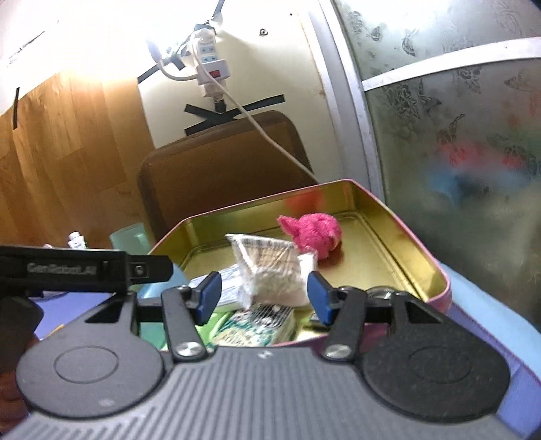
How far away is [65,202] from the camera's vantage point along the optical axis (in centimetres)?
50.4

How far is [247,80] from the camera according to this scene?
1.676 ft

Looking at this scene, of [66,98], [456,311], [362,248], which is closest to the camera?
[456,311]

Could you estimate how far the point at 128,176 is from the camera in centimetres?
52.1

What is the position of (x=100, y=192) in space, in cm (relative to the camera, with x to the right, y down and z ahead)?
(-38.8, -5.9, 51.8)

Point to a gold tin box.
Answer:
(399,223)

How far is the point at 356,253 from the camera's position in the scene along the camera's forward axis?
31.4 centimetres

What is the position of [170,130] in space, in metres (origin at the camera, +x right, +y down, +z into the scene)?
(-0.203, -0.194, 0.513)

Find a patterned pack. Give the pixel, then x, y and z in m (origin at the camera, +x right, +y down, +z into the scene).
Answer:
(257, 327), at (-0.004, 0.095, 0.204)

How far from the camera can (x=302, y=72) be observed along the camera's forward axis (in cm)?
52.2

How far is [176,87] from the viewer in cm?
48.6

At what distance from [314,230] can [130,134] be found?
45.5 centimetres

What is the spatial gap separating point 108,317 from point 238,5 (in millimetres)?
666

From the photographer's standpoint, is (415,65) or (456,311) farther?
(415,65)

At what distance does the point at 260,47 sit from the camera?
19.40 inches

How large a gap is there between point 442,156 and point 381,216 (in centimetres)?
18.8

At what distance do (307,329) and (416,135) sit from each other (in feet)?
1.22

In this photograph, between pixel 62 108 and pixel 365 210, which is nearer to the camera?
pixel 365 210

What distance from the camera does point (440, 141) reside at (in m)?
0.32
